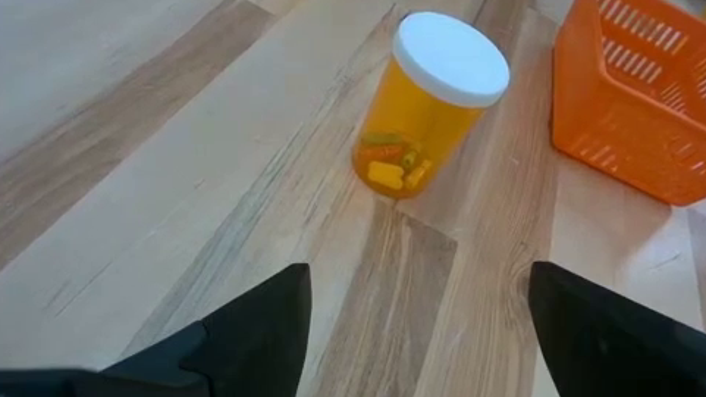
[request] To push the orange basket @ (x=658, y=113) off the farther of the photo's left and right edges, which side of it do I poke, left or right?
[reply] right
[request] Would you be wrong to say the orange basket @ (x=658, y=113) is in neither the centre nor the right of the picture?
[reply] yes
